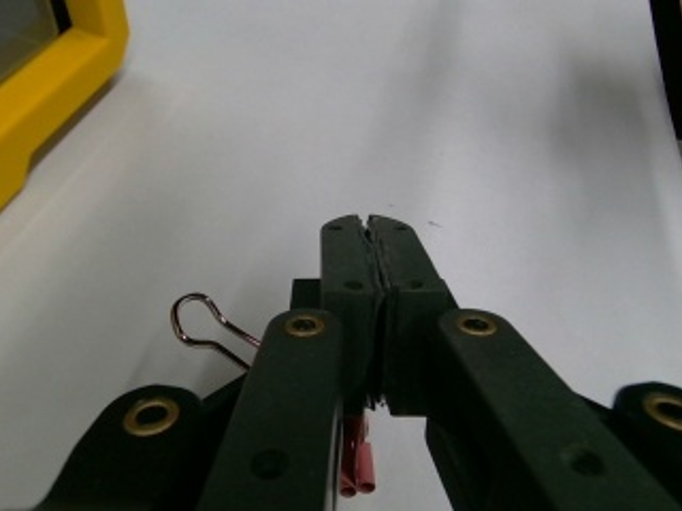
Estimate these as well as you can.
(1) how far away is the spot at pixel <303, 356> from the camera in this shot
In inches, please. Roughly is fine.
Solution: 3 inches
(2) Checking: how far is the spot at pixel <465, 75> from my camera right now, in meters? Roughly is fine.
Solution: 0.25 meters
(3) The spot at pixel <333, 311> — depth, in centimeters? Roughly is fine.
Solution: 9 centimeters
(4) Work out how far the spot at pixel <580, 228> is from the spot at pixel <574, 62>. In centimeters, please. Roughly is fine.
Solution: 14 centimeters
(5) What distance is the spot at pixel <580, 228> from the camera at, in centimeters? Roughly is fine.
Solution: 20 centimeters
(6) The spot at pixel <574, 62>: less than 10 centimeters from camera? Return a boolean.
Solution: false
